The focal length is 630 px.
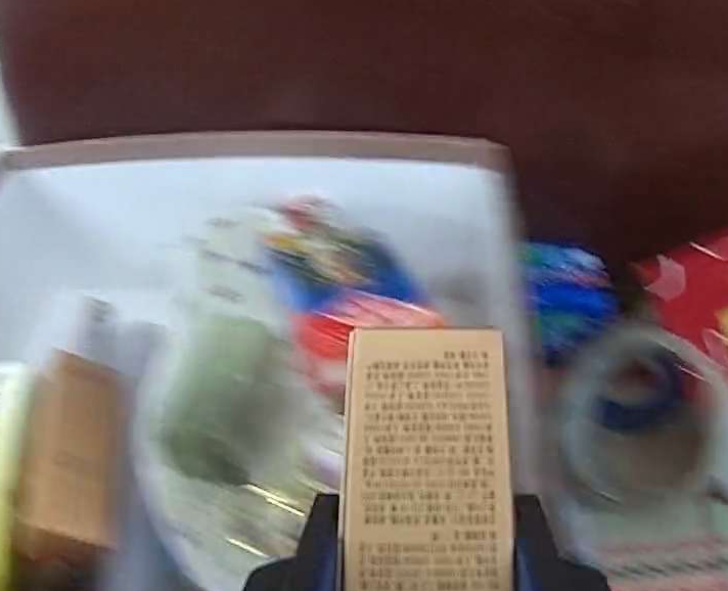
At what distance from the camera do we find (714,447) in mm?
278

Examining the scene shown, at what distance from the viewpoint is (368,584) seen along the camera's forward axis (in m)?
0.10

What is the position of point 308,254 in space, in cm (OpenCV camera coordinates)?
(-2.5, -1.9, 28.5)

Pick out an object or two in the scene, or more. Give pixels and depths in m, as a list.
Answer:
- dark brown board [480, 26]: 0.298 m
- brown box [71, 465]: 0.199 m
- gold box [428, 506]: 0.105 m
- tape roll [643, 424]: 0.301 m

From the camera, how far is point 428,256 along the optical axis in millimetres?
354

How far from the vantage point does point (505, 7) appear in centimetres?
29.2

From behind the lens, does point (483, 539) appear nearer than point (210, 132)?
Yes

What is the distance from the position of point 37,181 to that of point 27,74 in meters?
0.06

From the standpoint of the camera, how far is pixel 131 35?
0.28 m

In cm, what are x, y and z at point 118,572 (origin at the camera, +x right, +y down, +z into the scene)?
(-8.7, 9.2, 18.9)

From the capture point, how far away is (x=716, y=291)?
0.30m

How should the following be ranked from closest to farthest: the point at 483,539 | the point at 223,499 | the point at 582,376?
the point at 483,539, the point at 223,499, the point at 582,376

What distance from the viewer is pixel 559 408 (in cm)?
30.7

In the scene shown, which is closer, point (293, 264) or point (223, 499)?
point (223, 499)

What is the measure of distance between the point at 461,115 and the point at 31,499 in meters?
0.28

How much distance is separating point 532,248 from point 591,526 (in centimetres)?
16.5

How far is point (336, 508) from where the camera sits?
0.11 metres

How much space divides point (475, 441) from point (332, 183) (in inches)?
9.76
